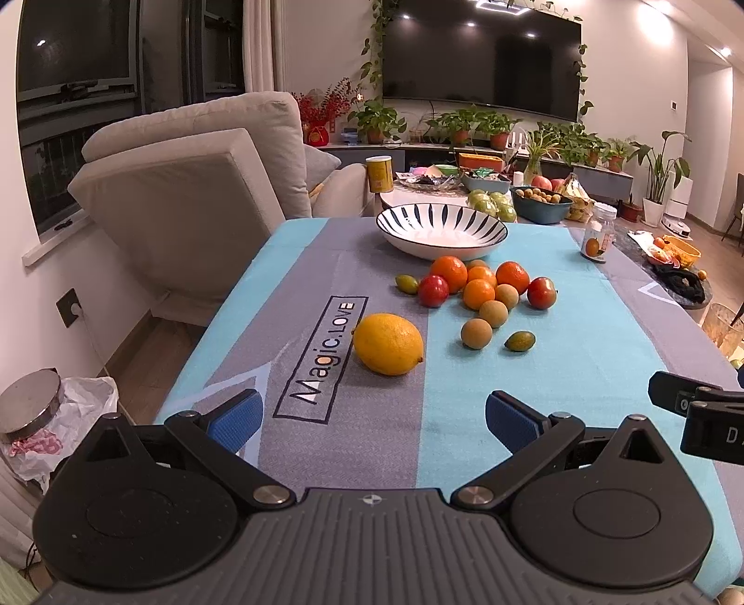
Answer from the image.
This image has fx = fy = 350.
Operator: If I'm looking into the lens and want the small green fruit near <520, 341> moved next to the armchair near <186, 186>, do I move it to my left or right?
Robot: right
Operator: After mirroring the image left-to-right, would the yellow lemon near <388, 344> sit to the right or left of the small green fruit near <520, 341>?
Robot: right
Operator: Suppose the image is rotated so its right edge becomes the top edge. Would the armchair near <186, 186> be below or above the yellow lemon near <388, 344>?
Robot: below
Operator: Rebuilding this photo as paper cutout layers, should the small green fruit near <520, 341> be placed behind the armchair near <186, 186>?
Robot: no
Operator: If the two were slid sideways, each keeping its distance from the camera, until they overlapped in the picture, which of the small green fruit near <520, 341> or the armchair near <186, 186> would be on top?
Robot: the small green fruit
